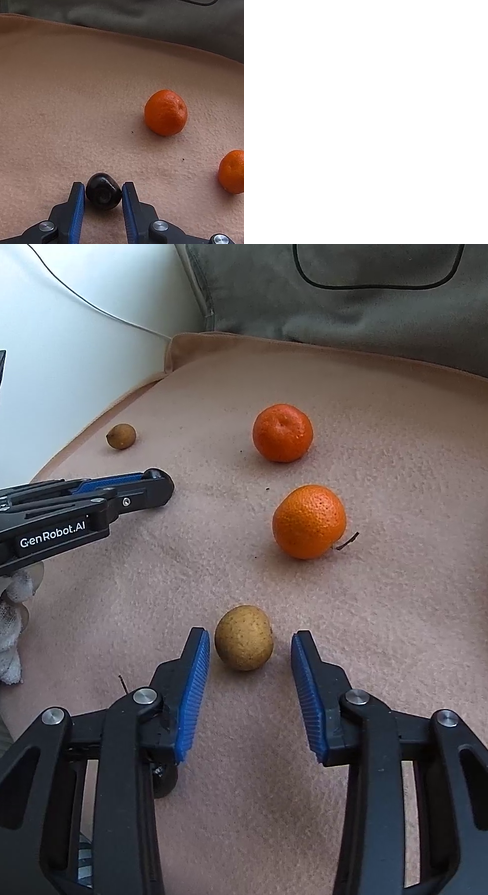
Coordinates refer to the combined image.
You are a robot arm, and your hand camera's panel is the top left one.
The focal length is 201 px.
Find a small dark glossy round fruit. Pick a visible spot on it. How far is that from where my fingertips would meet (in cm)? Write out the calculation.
Where the fingertips would meet: at (103, 188), depth ≈ 13.1 cm
Small dark glossy round fruit: at (102, 191), depth ≈ 11.8 cm
Ahead = object depth − fingertip depth = 11.8 − 13.1 = -1.3 cm
Right of the fingertips ≈ 0.0 cm
Down from the fingertips ≈ -0.2 cm
Total distance = √(ahead² + right² + down²) = √((-1.3)² + 0.0² + (-0.2)²) = 1.3 cm
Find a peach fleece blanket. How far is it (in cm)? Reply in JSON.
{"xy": [42, 102], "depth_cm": 18.0}
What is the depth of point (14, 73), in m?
0.20
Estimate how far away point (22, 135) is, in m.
0.15
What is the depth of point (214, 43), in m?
0.27
